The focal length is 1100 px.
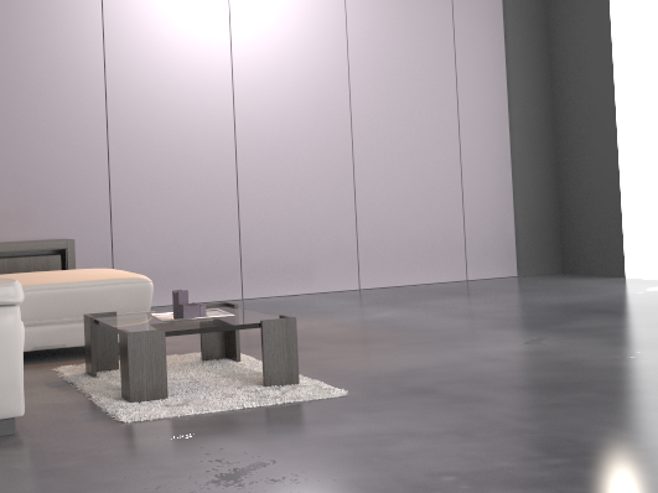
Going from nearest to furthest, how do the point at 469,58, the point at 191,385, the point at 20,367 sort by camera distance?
the point at 20,367
the point at 191,385
the point at 469,58

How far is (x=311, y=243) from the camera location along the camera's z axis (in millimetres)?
8780

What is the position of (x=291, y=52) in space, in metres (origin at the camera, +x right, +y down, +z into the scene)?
(-0.30, -1.55, 8.68)

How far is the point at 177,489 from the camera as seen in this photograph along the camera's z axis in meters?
3.01

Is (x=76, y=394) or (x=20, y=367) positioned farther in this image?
(x=76, y=394)

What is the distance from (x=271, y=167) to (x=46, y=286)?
3.30 m

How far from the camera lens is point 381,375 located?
15.5ft

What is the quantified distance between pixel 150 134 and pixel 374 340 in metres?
3.16

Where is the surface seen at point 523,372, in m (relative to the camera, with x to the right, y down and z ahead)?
(0.81, 0.52, 4.64)

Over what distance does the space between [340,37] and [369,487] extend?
6.33m

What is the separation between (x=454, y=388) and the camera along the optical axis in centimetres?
434

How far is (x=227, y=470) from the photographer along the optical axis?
3203 millimetres

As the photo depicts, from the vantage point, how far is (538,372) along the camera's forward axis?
15.2ft

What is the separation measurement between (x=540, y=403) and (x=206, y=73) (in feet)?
16.8

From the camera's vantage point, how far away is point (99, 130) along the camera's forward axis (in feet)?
26.6

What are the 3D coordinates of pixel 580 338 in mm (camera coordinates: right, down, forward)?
(1254, 456, 5553)

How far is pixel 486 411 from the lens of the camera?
12.7ft

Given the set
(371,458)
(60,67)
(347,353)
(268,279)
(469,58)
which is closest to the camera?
(371,458)

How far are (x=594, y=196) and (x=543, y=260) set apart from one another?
77 cm

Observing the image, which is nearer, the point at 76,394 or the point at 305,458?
the point at 305,458

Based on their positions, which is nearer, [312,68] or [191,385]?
[191,385]

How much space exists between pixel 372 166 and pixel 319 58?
0.98 meters

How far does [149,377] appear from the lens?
4.28 m
